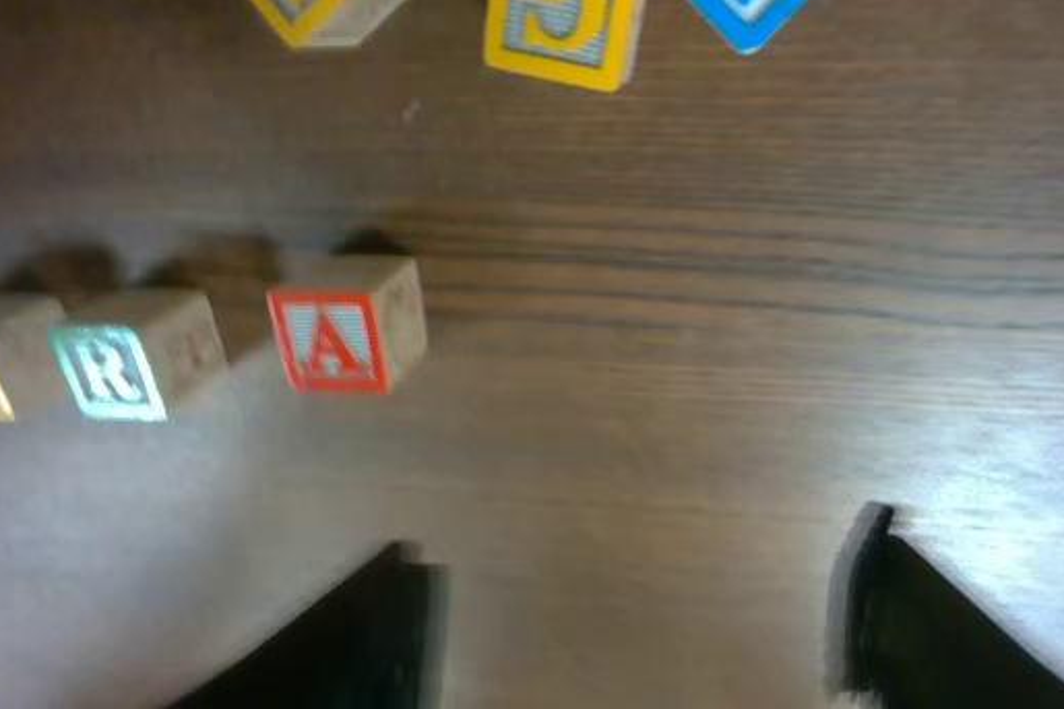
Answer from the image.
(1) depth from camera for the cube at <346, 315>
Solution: Roughly 17.8 centimetres from the viewpoint.
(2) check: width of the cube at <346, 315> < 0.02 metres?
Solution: no
